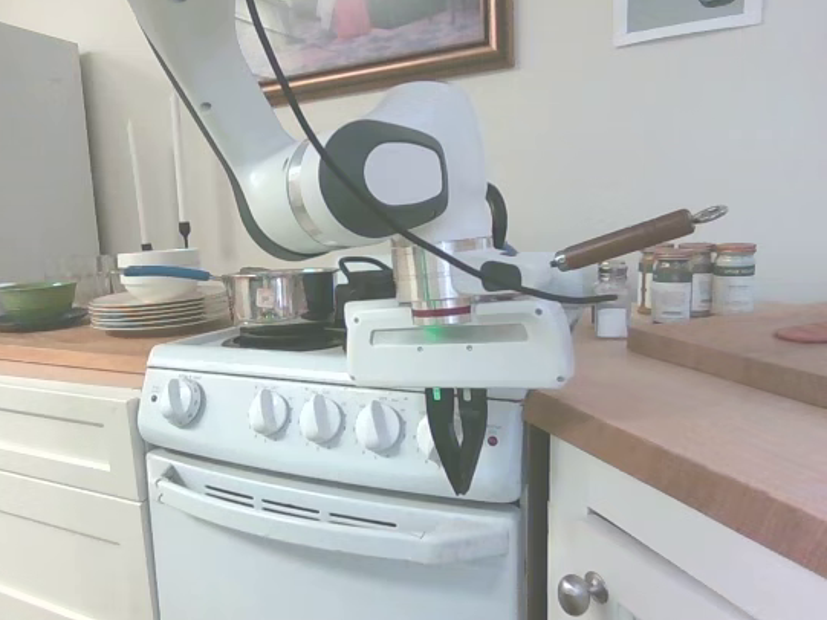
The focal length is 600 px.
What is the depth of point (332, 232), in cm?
44.1
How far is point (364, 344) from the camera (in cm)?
55.3
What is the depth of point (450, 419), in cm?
52.5
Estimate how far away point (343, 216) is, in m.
0.42
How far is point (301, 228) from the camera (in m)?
0.46
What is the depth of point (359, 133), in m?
0.42
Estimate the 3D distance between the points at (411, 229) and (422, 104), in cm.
10.2
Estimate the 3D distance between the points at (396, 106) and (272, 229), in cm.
13.8
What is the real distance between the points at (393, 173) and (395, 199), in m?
0.02
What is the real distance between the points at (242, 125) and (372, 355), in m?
0.23
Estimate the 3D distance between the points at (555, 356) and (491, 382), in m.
0.06
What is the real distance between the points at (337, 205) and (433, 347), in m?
0.17
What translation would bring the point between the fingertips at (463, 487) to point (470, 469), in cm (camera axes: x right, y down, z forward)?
0.2, -2.1, -1.7
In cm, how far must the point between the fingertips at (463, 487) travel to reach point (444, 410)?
7.5
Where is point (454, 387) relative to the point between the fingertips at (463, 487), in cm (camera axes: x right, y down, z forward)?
-1.0, -9.1, -1.2
